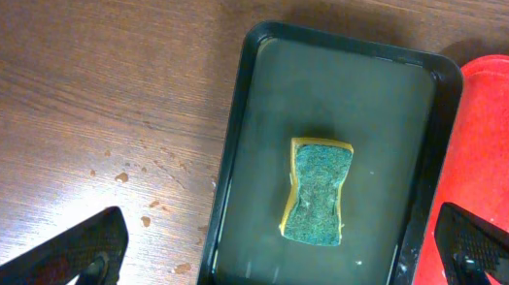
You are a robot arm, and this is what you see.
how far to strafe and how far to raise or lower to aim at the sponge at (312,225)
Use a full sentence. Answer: Lining up the fingers on the sponge means moving them 26 millimetres right and 148 millimetres down.
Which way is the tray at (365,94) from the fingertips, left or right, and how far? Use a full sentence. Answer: Lining my fingers up with the tray at (365,94) takes a sideways move of 79 millimetres right.
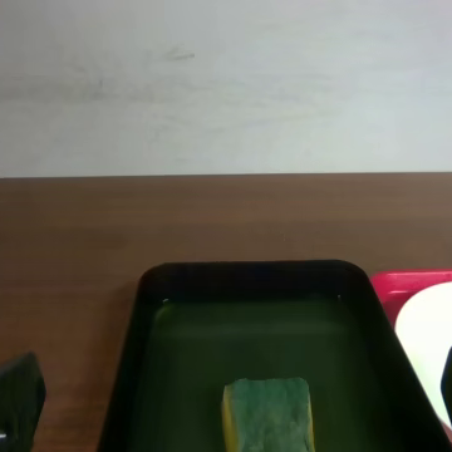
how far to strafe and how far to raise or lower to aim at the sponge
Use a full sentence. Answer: Lining up the fingers on the sponge means moving them 12 millimetres right and 131 millimetres down.
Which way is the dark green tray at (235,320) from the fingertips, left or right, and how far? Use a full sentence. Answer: Lining my fingers up with the dark green tray takes a sideways move of 9 millimetres left.
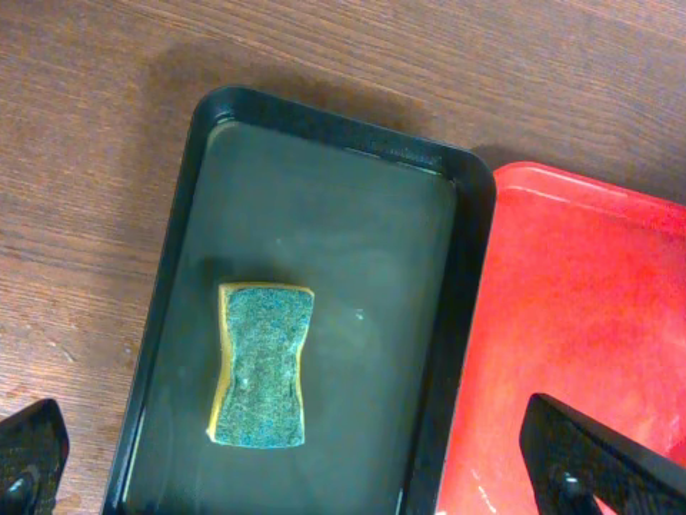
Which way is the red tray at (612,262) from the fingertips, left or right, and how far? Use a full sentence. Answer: Lining my fingers up with the red tray takes a sideways move of 237 millimetres right.
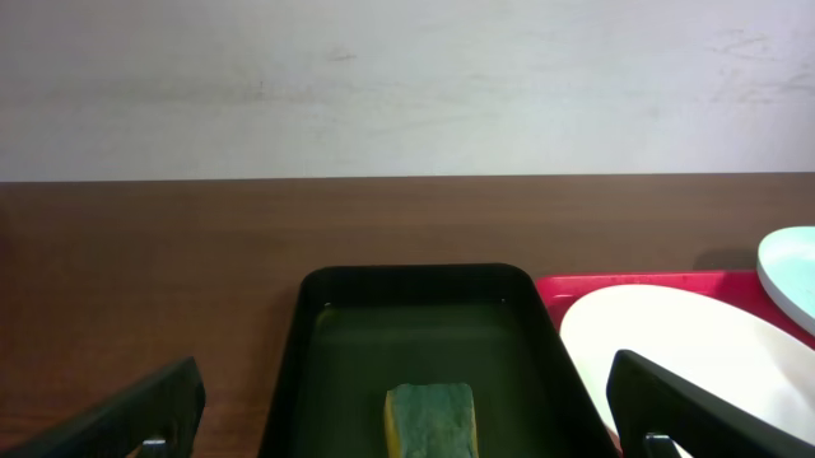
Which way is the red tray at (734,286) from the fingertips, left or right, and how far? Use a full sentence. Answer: Lining my fingers up with the red tray at (734,286) takes a sideways move of 308 millimetres right.
